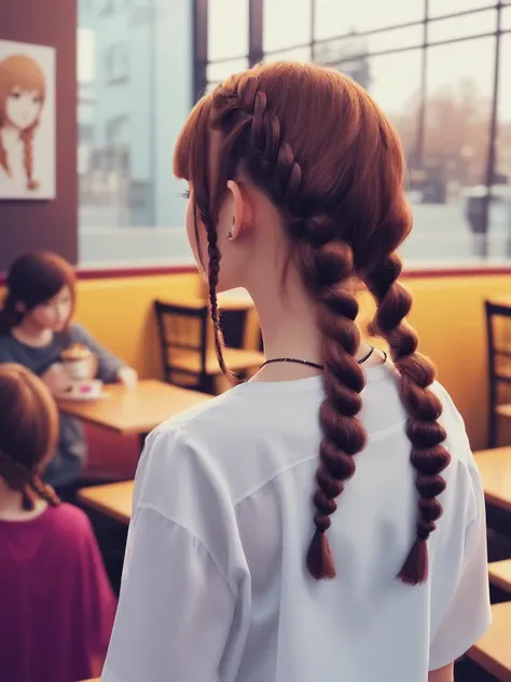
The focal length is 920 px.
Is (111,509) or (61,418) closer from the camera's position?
(111,509)

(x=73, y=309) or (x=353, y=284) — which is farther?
(x=73, y=309)

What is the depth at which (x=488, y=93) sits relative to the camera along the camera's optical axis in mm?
9117

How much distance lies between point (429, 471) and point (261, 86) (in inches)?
14.7

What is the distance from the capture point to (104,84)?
2406 cm

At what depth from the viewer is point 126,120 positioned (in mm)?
24156

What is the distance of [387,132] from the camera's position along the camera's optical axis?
80cm

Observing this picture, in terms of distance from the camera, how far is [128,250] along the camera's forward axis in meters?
19.6

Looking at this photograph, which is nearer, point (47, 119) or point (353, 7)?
point (47, 119)

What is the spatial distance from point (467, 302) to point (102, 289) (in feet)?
6.82

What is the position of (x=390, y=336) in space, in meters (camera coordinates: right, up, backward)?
(0.13, 0.00, -0.91)

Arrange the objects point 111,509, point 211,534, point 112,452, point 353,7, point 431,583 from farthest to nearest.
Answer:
point 353,7 → point 112,452 → point 111,509 → point 431,583 → point 211,534

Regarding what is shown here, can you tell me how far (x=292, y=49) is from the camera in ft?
34.8

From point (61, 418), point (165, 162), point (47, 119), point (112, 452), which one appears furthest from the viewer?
point (165, 162)

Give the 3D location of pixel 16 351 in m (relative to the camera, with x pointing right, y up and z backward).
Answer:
(-0.88, -0.04, -3.38)

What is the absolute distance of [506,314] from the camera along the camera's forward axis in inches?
194

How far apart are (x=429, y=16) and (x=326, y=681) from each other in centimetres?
930

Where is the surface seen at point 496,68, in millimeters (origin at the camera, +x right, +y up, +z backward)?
(2314, 2614, -8820)

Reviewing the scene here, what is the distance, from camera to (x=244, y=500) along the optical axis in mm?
752

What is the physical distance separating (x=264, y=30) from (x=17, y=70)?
5378mm

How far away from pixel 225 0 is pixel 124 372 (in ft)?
27.5

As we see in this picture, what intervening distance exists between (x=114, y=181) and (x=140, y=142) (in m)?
1.92

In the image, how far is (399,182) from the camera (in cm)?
82
